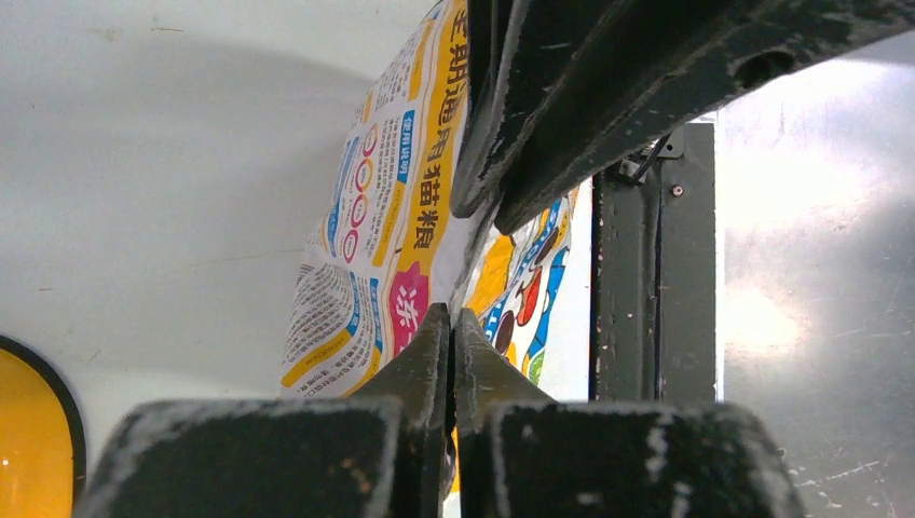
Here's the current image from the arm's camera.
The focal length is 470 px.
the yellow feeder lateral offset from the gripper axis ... left: 12.4 inches
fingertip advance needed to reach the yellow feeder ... 1.4 inches
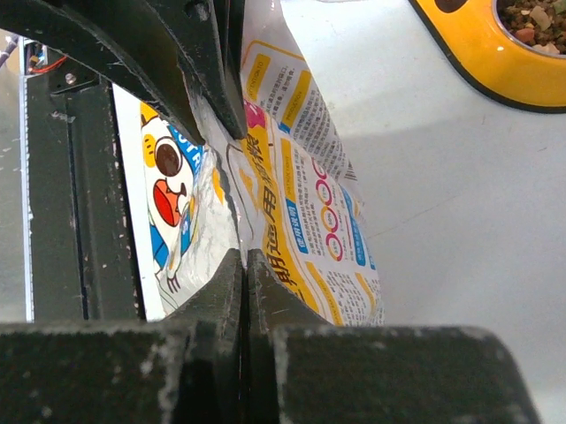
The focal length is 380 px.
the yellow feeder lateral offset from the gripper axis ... right: 12.6 inches
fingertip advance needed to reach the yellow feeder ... 11.4 inches
